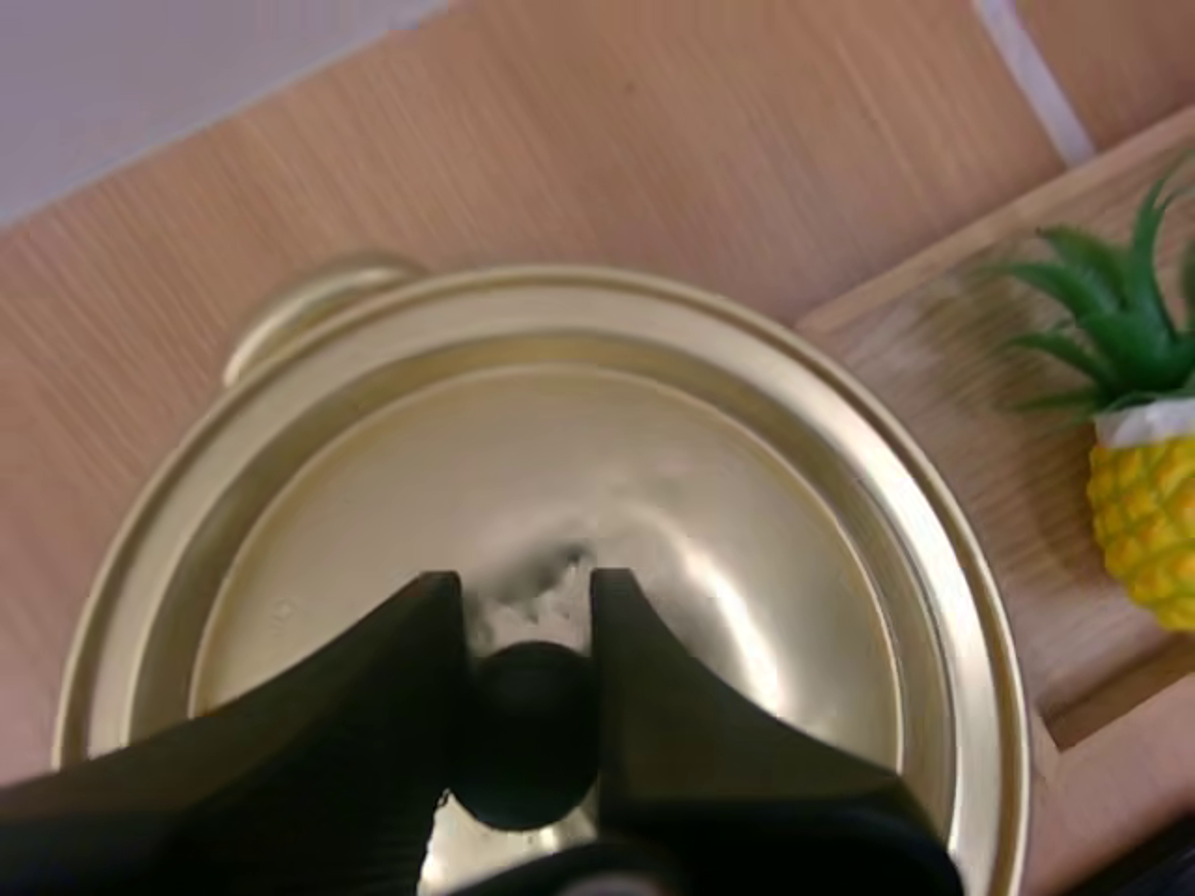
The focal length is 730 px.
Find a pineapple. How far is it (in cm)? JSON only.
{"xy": [1117, 336], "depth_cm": 19.2}
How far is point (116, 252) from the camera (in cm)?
22.8
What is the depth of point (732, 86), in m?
0.246
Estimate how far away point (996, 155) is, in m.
0.250
